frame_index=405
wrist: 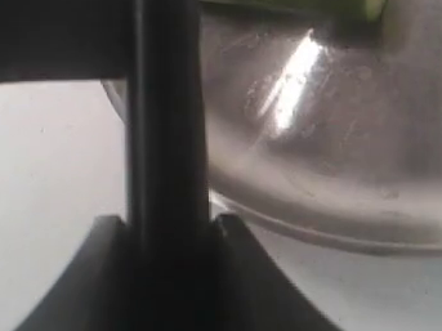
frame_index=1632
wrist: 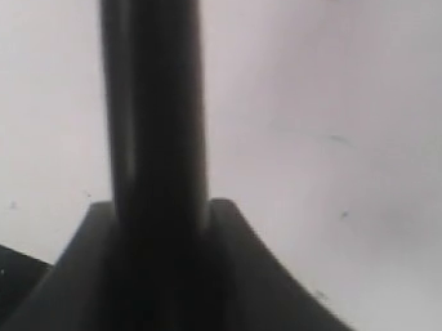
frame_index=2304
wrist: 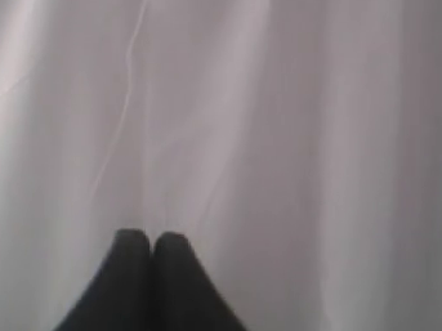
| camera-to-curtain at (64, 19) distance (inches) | 17.9 |
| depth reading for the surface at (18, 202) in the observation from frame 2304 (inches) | 17.9 |
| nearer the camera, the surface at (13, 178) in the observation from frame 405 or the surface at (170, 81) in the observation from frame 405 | surface at (170, 81) in the observation from frame 405 |
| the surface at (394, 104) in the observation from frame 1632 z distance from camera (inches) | 4.8 |
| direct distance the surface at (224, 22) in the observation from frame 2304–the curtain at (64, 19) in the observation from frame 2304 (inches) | 4.7 |
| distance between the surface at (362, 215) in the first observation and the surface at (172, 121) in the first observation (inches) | 4.6 |
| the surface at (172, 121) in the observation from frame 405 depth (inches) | 3.9 |
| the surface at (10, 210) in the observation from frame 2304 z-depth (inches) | 17.8 |
